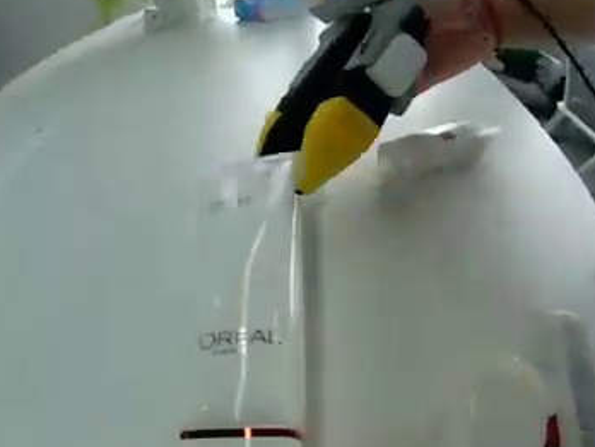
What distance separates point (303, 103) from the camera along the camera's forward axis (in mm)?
219

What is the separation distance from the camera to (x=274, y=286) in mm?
137

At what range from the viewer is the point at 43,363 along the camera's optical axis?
5.57 inches

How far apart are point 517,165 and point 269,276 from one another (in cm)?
24.9

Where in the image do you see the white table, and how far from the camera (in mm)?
(2,324), 160 mm

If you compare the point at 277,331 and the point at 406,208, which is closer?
the point at 277,331

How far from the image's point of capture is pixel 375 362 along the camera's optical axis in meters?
0.144

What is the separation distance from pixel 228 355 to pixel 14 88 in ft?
3.238

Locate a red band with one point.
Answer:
[553,435]

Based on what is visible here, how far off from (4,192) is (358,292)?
340mm

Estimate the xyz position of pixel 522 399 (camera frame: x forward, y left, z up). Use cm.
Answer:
(12.8, -10.6, -6.9)

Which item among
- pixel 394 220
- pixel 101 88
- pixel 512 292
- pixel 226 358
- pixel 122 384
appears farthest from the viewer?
pixel 101 88

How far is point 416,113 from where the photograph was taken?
0.320 metres

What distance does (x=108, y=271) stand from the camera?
0.186m

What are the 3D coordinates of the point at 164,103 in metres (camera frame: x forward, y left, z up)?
(0.361, 0.134, 0.137)

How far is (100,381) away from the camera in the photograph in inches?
5.34

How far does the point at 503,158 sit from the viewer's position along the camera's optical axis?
27.3 cm

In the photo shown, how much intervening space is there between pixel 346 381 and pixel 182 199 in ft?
0.508

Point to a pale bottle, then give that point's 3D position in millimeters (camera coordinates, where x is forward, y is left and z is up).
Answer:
[500,429], at (119, -91, -77)

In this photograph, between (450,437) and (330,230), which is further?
(330,230)
